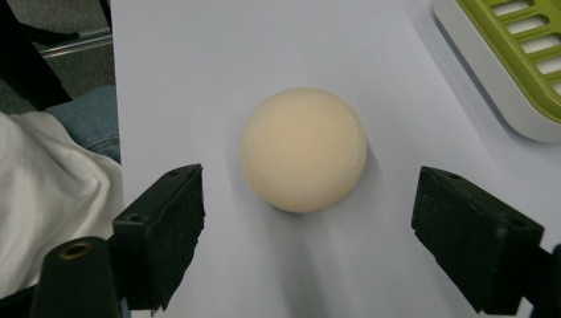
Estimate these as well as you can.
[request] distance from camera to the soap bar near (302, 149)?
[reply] I'd estimate 13.9 cm.
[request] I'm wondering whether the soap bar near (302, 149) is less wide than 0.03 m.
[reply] no
